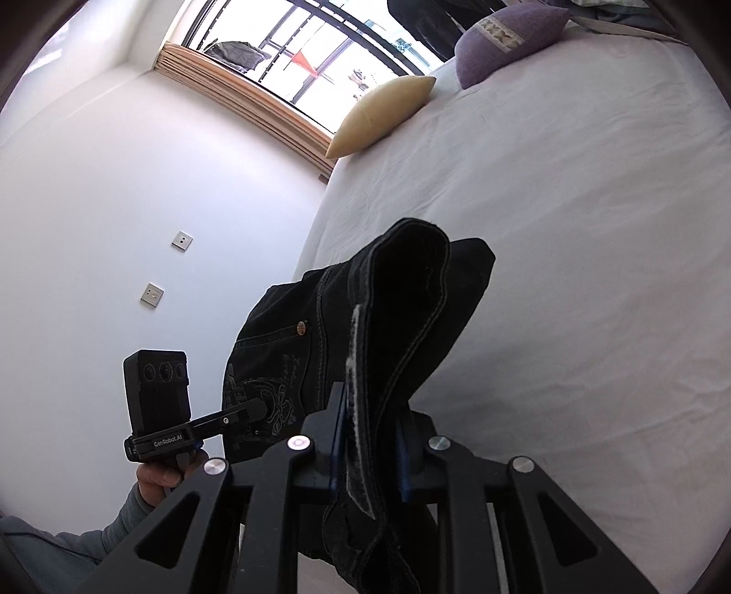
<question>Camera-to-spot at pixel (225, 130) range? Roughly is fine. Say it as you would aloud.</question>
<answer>one thousand five hundred ninety millimetres</answer>
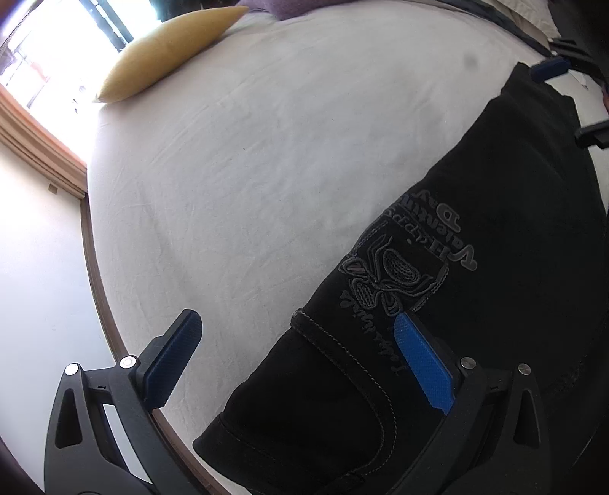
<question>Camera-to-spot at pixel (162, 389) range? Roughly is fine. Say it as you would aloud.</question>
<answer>sixty-four millimetres</answer>
